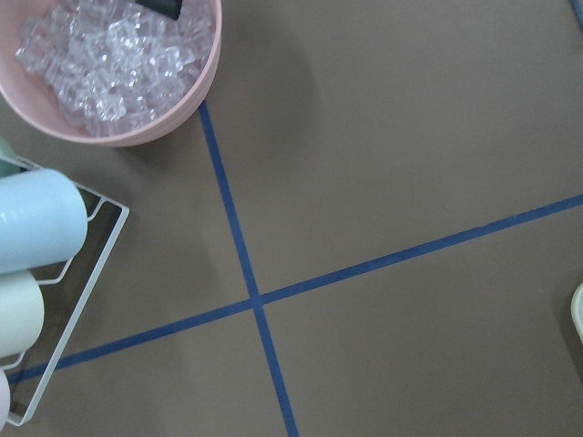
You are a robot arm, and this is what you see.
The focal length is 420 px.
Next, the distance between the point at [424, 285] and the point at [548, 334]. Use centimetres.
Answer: about 12.5 centimetres
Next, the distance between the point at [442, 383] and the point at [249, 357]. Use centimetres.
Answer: about 18.5 centimetres
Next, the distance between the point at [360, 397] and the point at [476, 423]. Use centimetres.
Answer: about 11.1 centimetres
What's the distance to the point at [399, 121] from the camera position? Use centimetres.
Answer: about 43.0 centimetres
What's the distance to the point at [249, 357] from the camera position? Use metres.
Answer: about 0.409 metres
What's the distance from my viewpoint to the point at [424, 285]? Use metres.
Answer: about 0.411 metres
